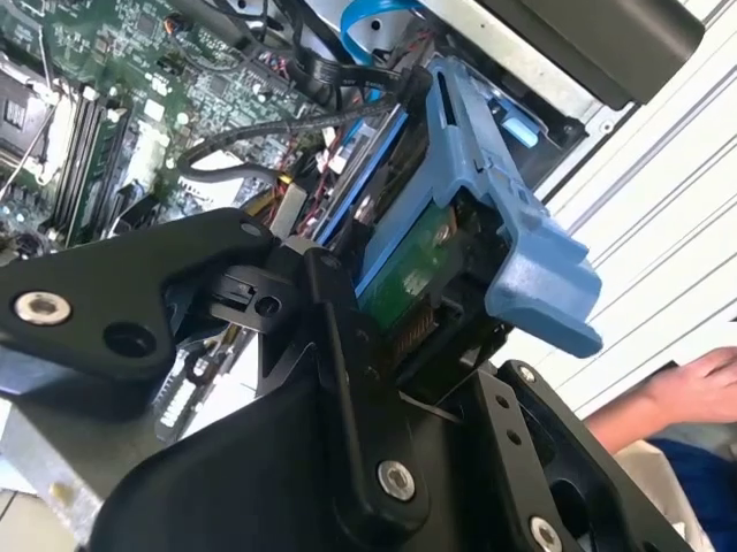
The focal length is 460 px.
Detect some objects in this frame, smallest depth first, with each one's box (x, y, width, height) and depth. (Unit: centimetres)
black cable: [177, 95, 220, 88], 21.2 cm
black cable: [167, 32, 82, 42], 32.6 cm
black cable: [330, 86, 13, 26], 32.7 cm
green circuit board: [0, 0, 313, 197], 33.2 cm

